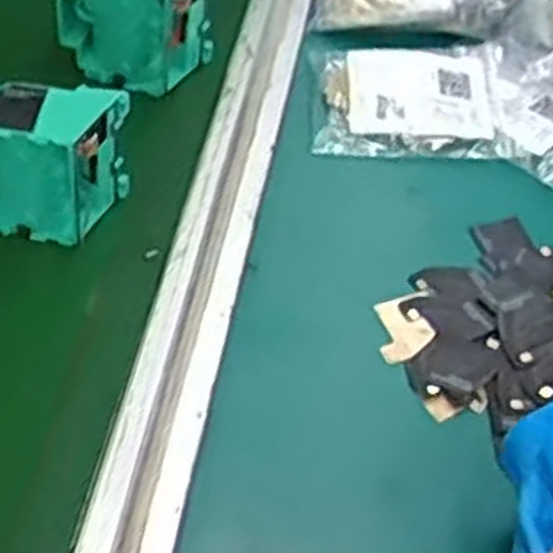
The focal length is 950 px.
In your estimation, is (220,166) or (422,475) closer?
(422,475)

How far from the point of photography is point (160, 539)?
391 mm

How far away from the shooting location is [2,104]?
0.43m

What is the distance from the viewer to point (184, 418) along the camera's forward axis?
423 mm

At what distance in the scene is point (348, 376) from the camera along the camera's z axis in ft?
1.47

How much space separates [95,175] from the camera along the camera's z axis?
0.47m

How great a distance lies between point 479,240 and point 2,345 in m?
0.25

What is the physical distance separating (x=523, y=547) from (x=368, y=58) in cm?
31.2

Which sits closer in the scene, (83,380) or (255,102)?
(83,380)

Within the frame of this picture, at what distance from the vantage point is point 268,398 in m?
0.44

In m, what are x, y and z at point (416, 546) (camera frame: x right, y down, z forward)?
(0.058, 0.112, 0.407)

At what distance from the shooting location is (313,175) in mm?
515

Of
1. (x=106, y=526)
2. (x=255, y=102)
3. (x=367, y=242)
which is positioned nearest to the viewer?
(x=106, y=526)

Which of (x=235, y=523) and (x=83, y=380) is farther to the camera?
(x=83, y=380)

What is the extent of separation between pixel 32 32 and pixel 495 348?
0.31 meters

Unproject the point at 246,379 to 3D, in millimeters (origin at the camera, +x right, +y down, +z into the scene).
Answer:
(-14, 47, 441)

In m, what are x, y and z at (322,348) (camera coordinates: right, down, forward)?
(0.021, 0.034, 0.454)

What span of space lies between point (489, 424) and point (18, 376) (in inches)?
8.90

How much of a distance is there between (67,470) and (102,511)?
87 mm

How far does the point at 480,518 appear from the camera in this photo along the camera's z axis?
0.41 metres

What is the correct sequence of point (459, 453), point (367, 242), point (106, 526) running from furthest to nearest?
point (367, 242)
point (459, 453)
point (106, 526)

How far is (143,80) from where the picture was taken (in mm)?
546

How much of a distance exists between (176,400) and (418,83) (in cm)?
23.7
